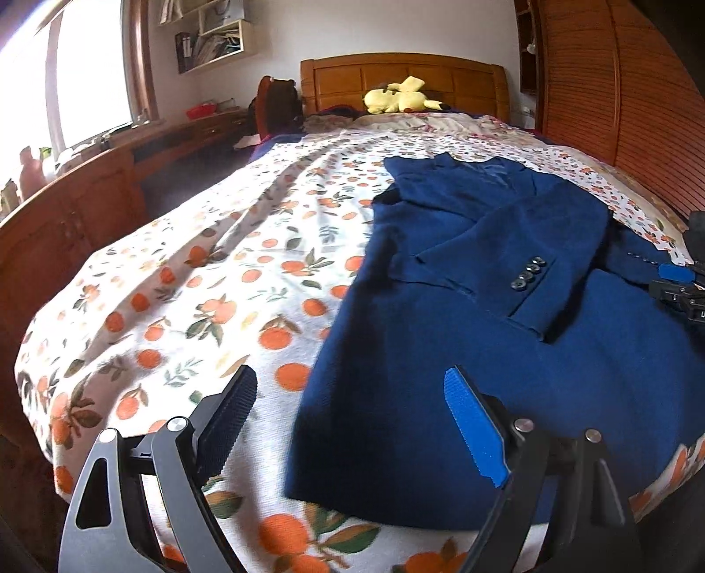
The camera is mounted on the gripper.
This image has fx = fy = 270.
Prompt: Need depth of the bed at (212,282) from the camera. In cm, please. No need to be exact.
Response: roughly 25 centimeters

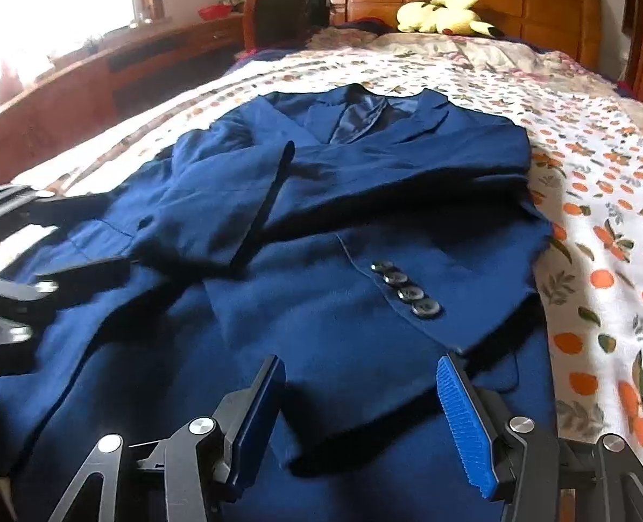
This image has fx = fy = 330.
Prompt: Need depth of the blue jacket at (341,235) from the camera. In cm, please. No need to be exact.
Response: roughly 21 centimeters

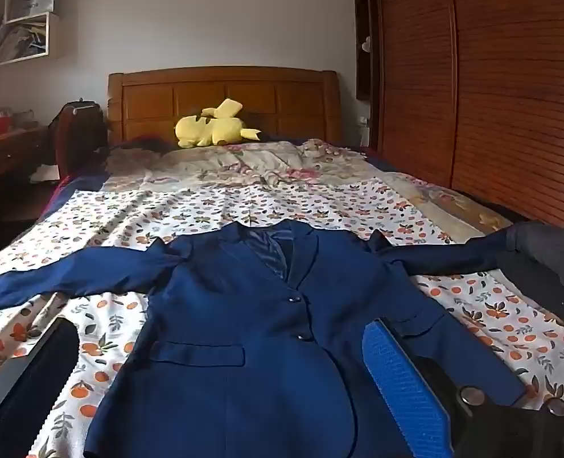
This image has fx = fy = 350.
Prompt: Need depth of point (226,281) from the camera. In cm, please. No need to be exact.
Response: roughly 65 centimeters

